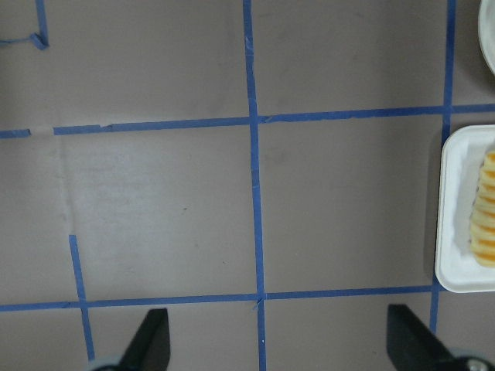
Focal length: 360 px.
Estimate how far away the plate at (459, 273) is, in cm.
47.9
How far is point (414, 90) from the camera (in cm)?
43.5
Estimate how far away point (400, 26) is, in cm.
42.1
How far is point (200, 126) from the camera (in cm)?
44.6
